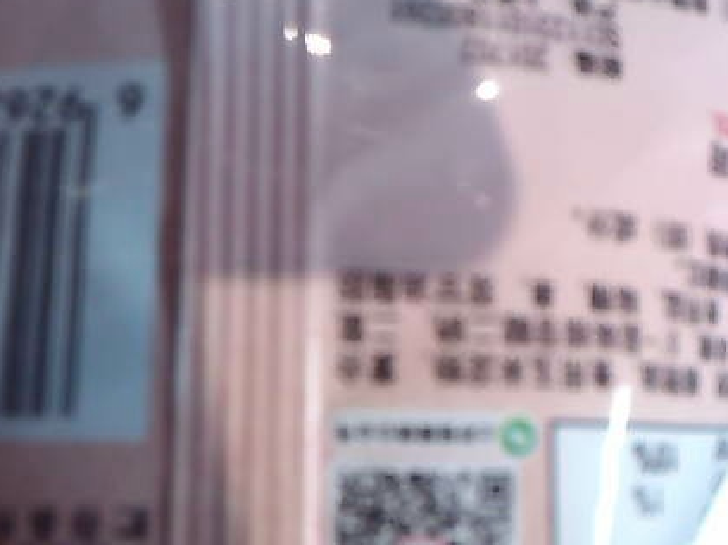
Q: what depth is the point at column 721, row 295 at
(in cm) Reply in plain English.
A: The estimated depth of the point at column 721, row 295 from the camera is 5.6 cm.
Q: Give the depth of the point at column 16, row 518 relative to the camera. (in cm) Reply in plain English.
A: Looking through the camera, the point at column 16, row 518 is about 5.0 cm away.
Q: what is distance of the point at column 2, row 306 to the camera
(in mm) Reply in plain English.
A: The point at column 2, row 306 lies at roughly 52 mm from the camera.
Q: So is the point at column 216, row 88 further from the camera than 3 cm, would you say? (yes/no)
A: Yes
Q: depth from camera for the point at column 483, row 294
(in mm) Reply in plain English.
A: Looking through the camera, the point at column 483, row 294 is about 50 mm away.
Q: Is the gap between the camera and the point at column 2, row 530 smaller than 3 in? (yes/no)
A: Yes
